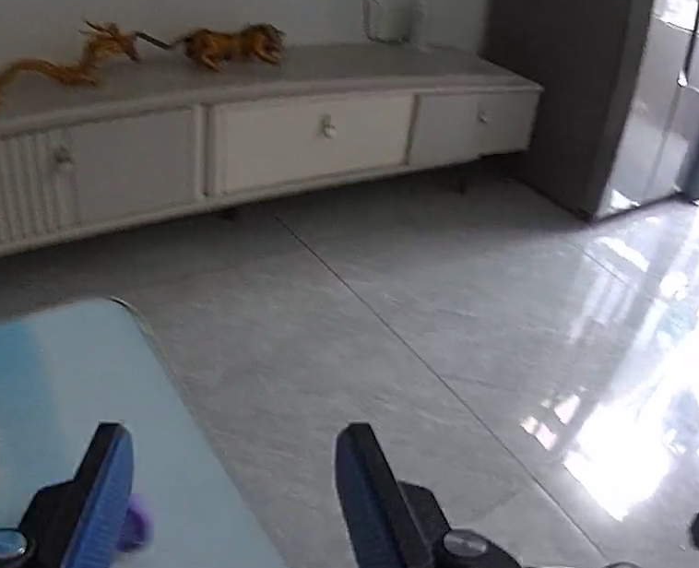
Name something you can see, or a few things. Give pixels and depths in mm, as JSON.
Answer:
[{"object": "long white TV cabinet", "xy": [216, 147], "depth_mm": 1200}, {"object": "small table", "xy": [22, 396], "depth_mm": 344}]

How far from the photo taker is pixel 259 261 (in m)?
1.333

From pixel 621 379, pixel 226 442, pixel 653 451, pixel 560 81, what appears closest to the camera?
pixel 226 442

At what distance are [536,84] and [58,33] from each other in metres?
1.469

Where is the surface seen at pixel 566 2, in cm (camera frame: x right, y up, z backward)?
(74.7, 89.4, -159.1)

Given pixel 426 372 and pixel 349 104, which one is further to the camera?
pixel 349 104

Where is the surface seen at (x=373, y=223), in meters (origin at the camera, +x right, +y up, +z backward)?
(0.069, 0.166, -1.564)

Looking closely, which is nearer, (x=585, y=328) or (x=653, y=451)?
(x=653, y=451)

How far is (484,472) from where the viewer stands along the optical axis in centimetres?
93.2

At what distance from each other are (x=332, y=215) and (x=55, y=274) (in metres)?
0.753

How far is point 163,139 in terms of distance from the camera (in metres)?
1.107

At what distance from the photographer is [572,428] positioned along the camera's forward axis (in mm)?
1048

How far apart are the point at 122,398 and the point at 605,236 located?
1763 millimetres

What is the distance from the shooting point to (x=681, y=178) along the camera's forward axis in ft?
7.041

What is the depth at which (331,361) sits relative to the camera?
109.7cm

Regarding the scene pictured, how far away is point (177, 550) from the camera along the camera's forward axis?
0.930ft

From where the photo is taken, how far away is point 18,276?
1.134 m

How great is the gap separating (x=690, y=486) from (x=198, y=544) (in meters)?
1.074
